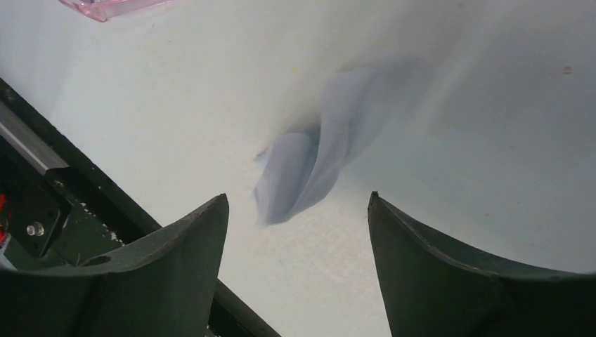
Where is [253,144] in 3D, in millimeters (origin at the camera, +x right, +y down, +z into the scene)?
(-34, -17, 218)

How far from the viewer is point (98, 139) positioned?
0.860 feet

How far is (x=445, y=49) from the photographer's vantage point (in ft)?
0.57

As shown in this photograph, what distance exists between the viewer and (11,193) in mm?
287

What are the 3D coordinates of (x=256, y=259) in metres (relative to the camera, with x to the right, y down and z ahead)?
(-0.034, 0.069, 0.229)

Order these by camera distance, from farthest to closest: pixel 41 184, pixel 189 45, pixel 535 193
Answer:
pixel 41 184 → pixel 189 45 → pixel 535 193

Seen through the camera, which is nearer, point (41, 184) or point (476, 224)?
point (476, 224)

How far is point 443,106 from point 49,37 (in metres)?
0.33

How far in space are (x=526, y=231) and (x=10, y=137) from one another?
0.43 metres

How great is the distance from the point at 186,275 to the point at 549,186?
0.19m

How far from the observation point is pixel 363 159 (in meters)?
0.20

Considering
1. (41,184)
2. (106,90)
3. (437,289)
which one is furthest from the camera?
(41,184)

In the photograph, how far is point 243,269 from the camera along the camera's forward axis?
0.23 m

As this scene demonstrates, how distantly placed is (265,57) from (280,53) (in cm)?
1.2

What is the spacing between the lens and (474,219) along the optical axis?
18.0 centimetres

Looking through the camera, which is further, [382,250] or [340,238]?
[340,238]

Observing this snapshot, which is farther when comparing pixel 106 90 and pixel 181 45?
pixel 106 90

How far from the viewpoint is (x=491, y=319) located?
0.06m

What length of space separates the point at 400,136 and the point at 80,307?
6.85 inches

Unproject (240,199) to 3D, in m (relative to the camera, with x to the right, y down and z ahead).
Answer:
(-0.045, 0.023, 0.227)

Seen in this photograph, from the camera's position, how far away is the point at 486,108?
0.561 ft

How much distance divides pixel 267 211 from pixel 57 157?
0.22 metres

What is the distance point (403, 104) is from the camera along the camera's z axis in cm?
18.4
